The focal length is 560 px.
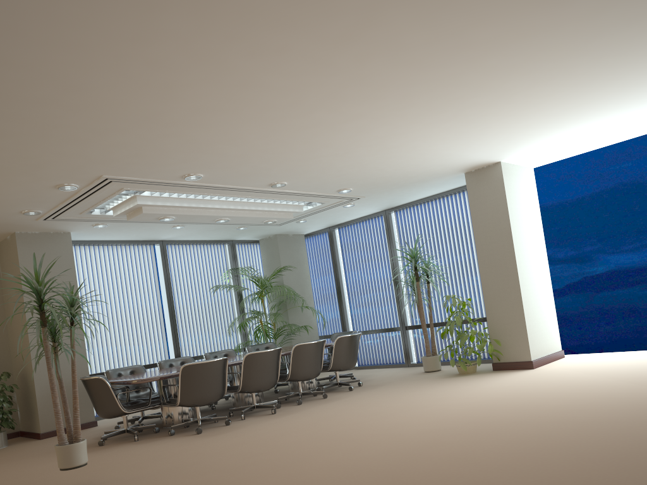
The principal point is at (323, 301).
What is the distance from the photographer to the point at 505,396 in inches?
244

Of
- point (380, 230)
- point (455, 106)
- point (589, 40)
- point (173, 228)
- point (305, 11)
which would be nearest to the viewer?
point (305, 11)

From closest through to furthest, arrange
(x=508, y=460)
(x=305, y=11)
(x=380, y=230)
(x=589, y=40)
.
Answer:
(x=305, y=11), (x=508, y=460), (x=589, y=40), (x=380, y=230)

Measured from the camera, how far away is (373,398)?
740 cm

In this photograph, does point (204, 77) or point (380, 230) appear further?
point (380, 230)

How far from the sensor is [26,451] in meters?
7.14

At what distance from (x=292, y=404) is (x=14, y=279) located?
4573 millimetres

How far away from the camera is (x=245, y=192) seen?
769 cm

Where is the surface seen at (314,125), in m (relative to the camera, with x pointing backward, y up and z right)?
(-5.48, 1.73, -0.08)

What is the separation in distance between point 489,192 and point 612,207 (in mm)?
26668

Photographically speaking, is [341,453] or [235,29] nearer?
[235,29]

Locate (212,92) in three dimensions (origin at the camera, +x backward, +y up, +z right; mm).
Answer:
(-4400, 1653, -876)

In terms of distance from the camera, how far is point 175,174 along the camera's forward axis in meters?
6.45

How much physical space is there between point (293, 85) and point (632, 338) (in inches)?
1244

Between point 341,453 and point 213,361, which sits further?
point 213,361

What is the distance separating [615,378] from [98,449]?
605cm

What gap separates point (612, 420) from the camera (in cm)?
449

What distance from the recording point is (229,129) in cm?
525

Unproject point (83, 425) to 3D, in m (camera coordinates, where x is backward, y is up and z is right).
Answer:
(-8.45, -1.88, -3.64)

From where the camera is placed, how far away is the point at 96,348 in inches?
375

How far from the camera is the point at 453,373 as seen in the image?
28.8ft

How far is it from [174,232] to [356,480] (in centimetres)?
709

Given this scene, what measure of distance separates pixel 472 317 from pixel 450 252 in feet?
4.01
